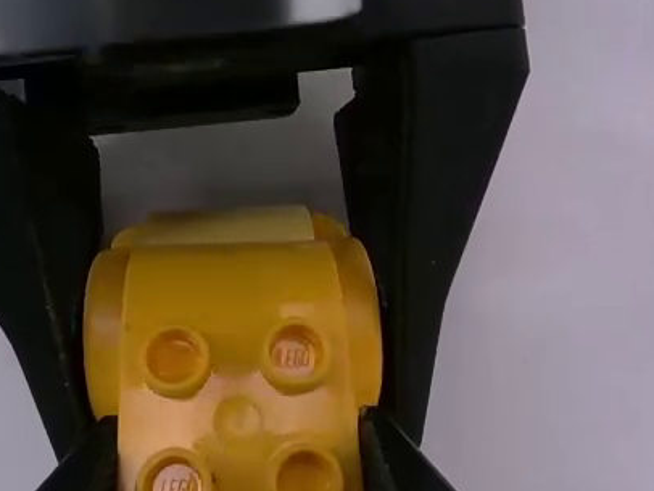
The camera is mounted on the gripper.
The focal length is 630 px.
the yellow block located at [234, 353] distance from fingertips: 2 centimeters
